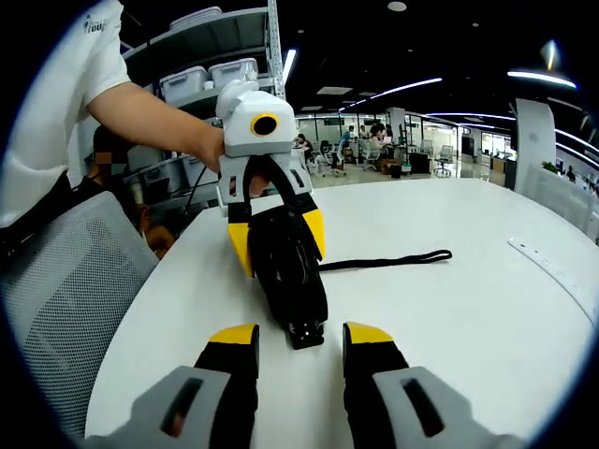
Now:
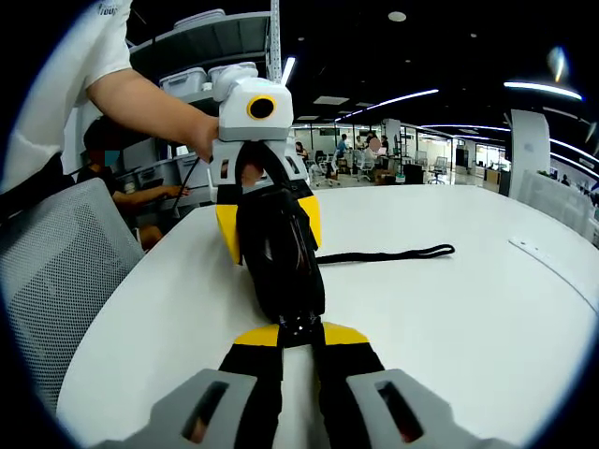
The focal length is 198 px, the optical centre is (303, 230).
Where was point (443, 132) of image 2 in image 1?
[447, 120]
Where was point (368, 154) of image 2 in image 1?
[373, 144]
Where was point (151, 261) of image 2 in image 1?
[165, 269]
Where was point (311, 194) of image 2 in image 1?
[315, 207]
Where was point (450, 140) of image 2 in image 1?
[455, 128]
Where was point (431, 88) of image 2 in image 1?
[435, 77]
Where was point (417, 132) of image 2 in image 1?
[422, 120]
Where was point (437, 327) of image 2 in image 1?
[428, 332]
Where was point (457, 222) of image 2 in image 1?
[458, 222]
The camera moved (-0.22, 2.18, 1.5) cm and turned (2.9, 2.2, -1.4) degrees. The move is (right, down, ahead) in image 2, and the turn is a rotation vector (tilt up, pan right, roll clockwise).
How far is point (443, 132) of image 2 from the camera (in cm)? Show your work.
Same point in image 1: (447, 120)
Lens distortion: too large to triangulate
Depth by eye: about 472.0 cm
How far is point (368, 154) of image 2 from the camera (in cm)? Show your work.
Same point in image 1: (373, 144)
Lens distortion: too large to triangulate
Depth by eye: about 434.5 cm
